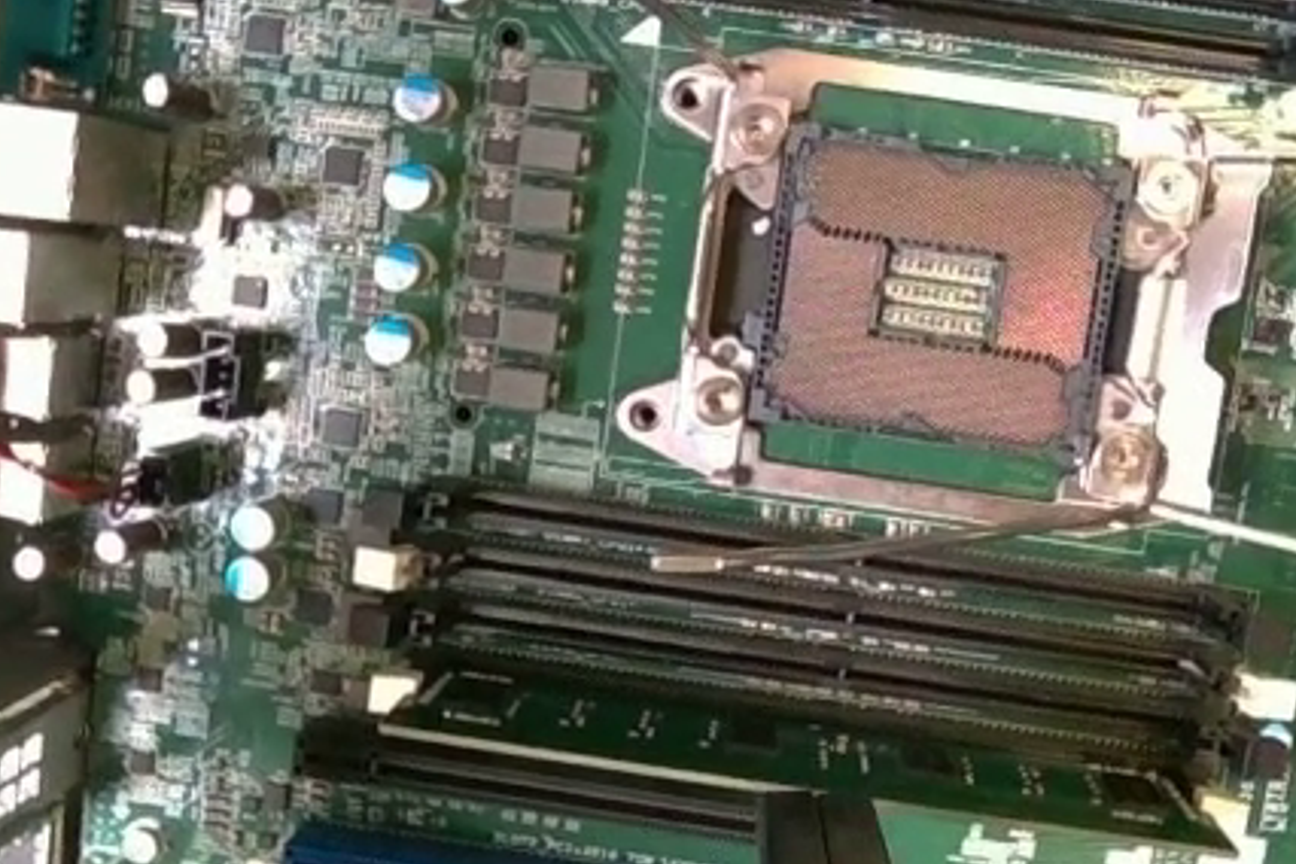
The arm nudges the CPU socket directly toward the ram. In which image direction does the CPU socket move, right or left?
left
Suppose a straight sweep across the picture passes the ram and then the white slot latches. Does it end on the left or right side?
left
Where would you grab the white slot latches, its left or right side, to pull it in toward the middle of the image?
right
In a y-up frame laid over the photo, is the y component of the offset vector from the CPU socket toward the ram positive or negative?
negative
